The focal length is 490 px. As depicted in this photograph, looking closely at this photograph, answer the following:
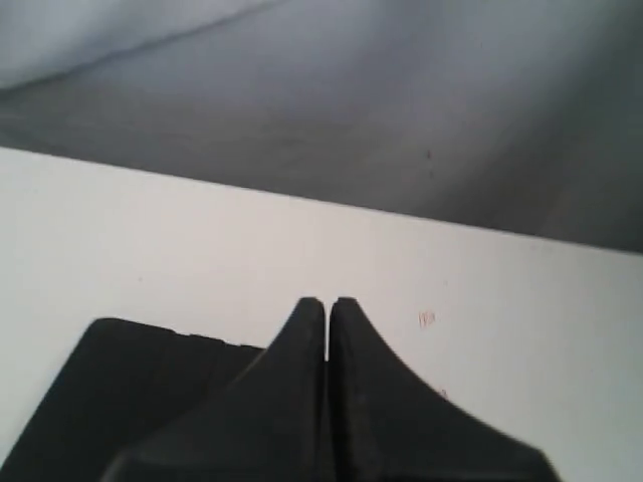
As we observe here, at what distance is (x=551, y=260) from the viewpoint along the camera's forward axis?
54.9 cm

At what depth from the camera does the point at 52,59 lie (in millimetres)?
779

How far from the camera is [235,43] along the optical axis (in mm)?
737

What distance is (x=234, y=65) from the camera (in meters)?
0.76

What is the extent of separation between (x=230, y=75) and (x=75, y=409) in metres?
0.57

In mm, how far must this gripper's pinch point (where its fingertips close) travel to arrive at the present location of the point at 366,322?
26

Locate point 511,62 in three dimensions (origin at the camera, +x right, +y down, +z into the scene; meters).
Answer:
(0.279, -0.231, 0.728)

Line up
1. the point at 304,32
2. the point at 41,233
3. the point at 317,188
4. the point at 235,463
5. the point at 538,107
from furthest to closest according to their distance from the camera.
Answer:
1. the point at 317,188
2. the point at 538,107
3. the point at 304,32
4. the point at 41,233
5. the point at 235,463

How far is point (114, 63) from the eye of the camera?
0.78 meters

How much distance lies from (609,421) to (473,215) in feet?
1.87

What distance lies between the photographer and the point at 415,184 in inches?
35.95

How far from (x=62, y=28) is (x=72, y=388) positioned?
23.64 inches

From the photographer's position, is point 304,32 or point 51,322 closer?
point 51,322

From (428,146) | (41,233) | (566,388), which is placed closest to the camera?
(566,388)

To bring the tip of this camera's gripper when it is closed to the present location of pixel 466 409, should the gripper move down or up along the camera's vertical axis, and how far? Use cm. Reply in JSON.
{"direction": "down", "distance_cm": 12.3}

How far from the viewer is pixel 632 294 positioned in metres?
0.52

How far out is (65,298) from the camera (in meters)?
0.46

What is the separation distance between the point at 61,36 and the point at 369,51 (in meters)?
0.46

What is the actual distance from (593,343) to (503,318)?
8.4 centimetres

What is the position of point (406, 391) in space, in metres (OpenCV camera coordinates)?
(0.013, 0.026, 0.075)

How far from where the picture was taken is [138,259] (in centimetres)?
49.9

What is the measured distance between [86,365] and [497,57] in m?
0.66

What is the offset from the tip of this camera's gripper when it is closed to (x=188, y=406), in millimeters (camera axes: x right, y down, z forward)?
(-91, 91, 216)

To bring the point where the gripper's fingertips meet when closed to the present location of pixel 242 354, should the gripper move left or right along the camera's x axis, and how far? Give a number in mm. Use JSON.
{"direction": "left", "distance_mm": 60}

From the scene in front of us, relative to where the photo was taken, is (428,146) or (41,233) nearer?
(41,233)

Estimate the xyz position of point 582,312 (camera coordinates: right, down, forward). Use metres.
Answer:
(0.262, 0.092, 0.500)

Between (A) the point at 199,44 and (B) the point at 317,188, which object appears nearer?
(A) the point at 199,44
